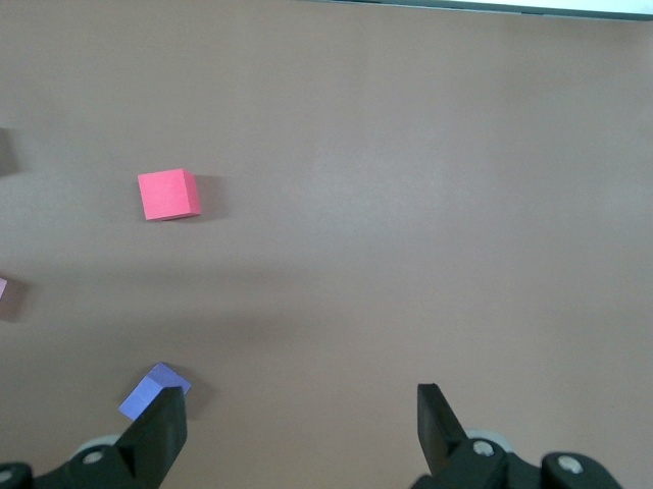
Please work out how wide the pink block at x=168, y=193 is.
Approx. 7.0 centimetres

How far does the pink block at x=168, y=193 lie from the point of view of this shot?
Approx. 51.6 centimetres

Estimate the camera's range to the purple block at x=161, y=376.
Approx. 55.1 centimetres

